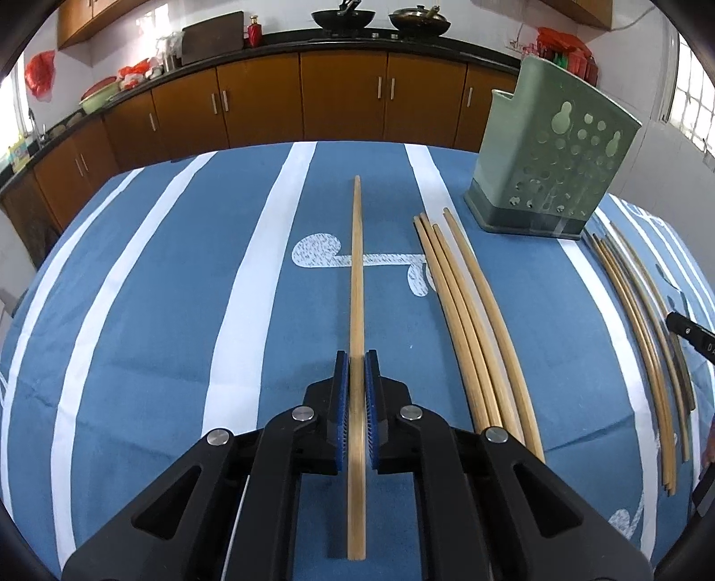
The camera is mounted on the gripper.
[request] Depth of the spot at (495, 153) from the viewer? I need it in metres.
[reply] 0.169 m.
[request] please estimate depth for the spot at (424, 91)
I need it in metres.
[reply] 1.001 m.
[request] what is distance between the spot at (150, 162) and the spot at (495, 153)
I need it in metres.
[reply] 1.644 m.
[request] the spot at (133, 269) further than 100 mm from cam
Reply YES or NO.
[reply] YES.
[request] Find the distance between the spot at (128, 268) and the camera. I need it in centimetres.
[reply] 16.5 cm.
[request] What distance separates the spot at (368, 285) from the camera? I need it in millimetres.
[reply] 162 mm.
